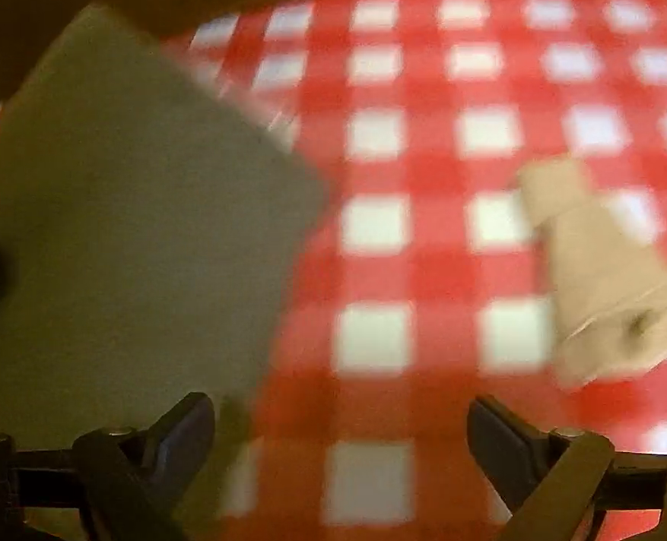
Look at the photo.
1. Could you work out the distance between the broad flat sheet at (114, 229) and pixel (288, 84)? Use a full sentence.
The distance separating the broad flat sheet at (114, 229) and pixel (288, 84) is roughly 15.4 cm.
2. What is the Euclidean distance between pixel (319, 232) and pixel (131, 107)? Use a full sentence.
The 3D distance between pixel (319, 232) and pixel (131, 107) comes to 9.4 cm.
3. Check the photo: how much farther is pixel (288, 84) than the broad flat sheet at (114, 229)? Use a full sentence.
Taking the broad flat sheet at (114, 229) as the reference, pixel (288, 84) is farther away by 11.5 cm.
